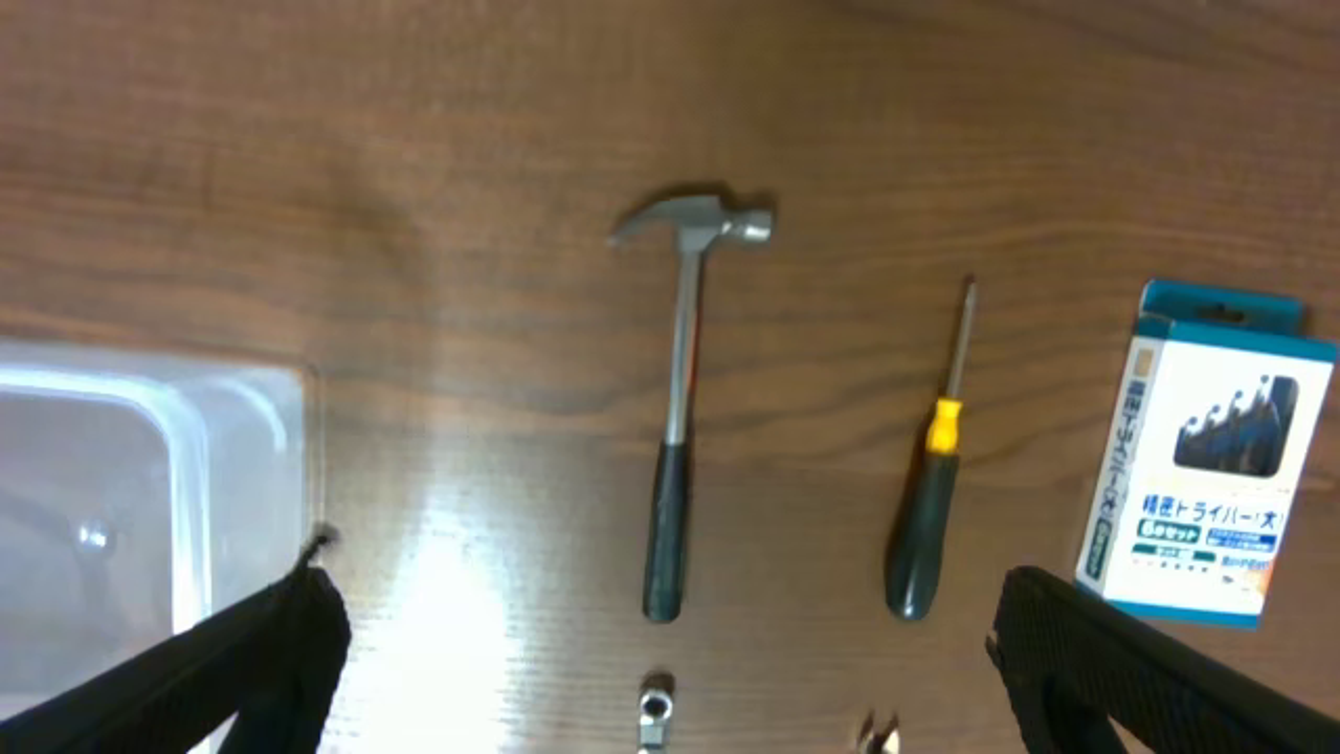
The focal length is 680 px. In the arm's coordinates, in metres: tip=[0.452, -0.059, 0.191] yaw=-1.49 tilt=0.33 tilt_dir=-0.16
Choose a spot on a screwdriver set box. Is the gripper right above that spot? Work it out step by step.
Screwdriver set box: pixel (1225, 375)
Spot straight below the gripper: (629, 403)
Error right in the picture: about 0.251 m
Error up in the picture: about 0.015 m
Picture right, in the arm's axes = (cos(yaw), sin(yaw)) = (cos(-1.49), sin(-1.49)) = (0.081, -0.997)
Picture up, in the arm's axes = (-sin(yaw), cos(yaw)) = (0.997, 0.081)
Move = error right * picture right + error up * picture up = 0.251 * (0.081, -0.997) + 0.015 * (0.997, 0.081) = (0.035, -0.249) m
Target = tip + move = (0.452, -0.059) + (0.035, -0.249) = (0.487, -0.308) m
Length of the move = sqrt(0.035^2 + (-0.249)^2) = 0.251 m
Lined up (within 0.02 m)? 0.251 >= 0.02, so no
